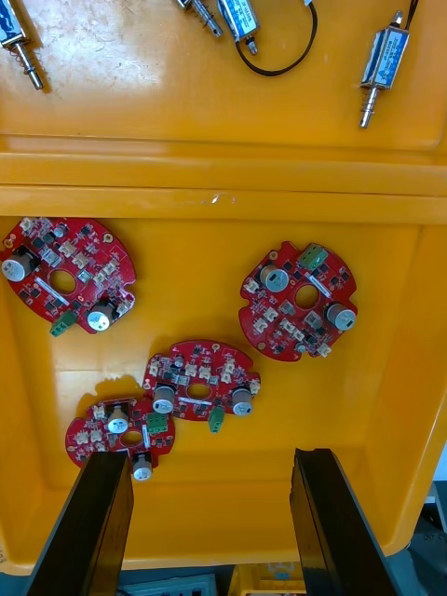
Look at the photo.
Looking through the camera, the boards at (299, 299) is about 27.6 cm away.
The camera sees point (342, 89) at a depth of 22.5 cm.
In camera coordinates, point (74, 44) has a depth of 20.6 cm.
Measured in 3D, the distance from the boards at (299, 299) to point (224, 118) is 13.6 cm.
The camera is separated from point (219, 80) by 21.8 cm.
